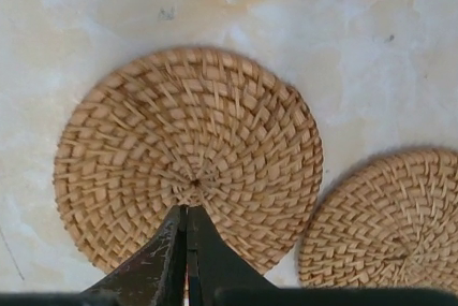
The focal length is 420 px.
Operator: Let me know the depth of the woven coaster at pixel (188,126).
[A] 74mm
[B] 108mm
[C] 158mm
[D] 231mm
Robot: [C]
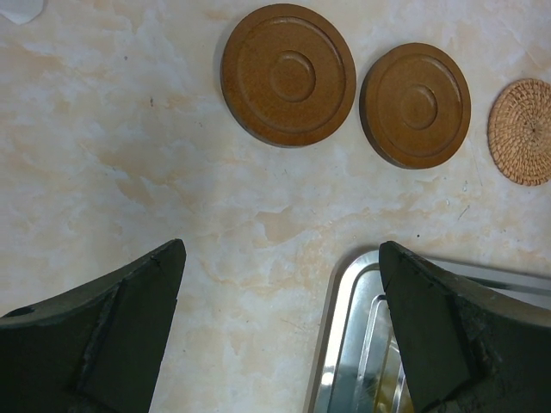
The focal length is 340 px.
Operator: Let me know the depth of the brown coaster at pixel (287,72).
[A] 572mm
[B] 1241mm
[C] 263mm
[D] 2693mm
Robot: [C]
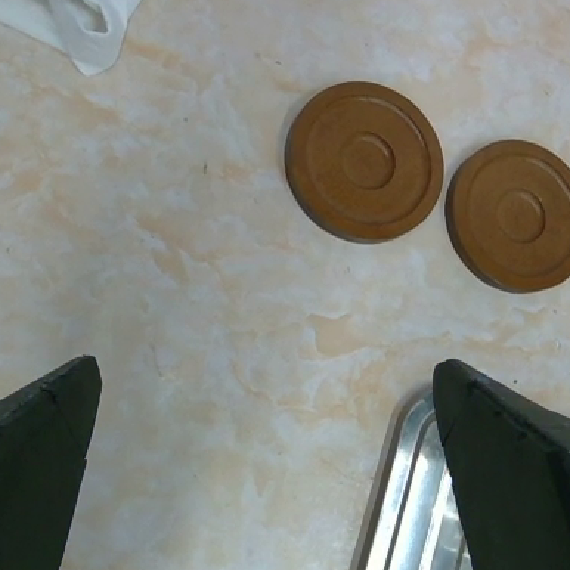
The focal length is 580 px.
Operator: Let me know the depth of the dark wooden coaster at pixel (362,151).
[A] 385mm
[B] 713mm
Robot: [A]
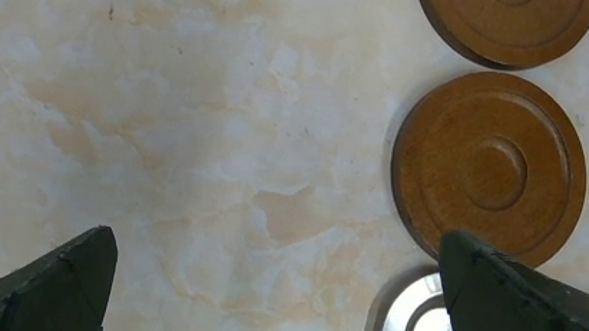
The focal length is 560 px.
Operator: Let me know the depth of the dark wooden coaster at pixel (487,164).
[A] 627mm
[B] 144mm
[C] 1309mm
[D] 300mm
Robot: [D]
